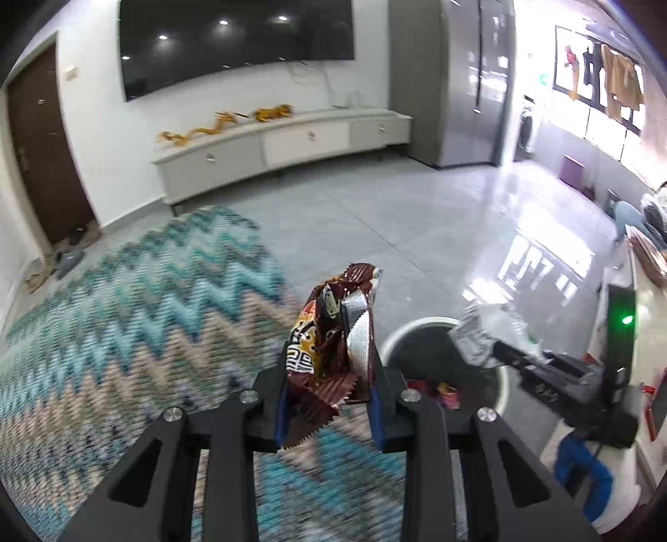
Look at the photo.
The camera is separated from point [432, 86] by 1.33 meters.
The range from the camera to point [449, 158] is 1.67 meters.
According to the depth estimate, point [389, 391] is 0.08 meters from the camera.
